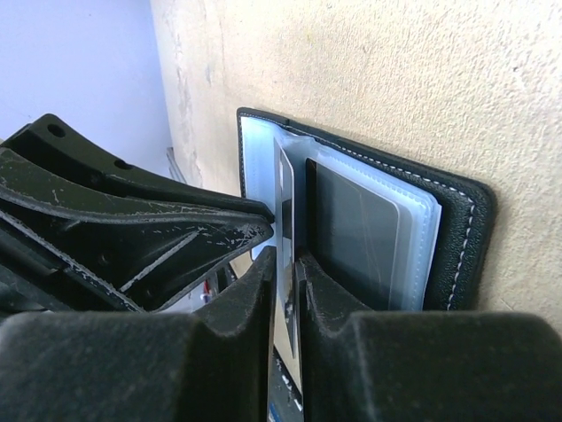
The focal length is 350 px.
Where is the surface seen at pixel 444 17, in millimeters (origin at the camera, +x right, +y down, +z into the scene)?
(37, -44, 77)

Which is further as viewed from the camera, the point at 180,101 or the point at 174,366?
the point at 180,101

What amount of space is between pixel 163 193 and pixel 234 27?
11.0 cm

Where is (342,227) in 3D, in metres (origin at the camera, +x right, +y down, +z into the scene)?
(0.021, 0.006, 0.121)

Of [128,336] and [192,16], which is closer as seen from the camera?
[128,336]

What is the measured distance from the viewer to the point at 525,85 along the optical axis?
64 mm

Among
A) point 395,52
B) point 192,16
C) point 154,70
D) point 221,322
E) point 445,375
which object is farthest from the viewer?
point 154,70

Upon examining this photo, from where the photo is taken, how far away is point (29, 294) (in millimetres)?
158

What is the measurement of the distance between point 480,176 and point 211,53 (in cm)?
24.1

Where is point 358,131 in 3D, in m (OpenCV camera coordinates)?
(0.026, -0.026, 0.115)

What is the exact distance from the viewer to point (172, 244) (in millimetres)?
174

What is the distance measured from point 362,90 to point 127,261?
0.453 ft

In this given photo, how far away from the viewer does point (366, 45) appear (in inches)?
4.07

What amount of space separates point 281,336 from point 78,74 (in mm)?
544

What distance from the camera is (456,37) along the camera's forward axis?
76mm

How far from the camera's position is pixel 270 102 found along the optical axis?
0.179 metres

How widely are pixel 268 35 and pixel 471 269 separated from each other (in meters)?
0.139

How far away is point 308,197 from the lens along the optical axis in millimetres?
140

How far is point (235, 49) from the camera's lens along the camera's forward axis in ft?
0.699

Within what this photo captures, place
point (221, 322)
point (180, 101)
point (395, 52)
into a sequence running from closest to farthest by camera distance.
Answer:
point (221, 322), point (395, 52), point (180, 101)

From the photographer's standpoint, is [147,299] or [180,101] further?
[180,101]

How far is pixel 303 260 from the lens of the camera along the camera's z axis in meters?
0.122

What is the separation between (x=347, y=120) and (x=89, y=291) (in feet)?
0.478
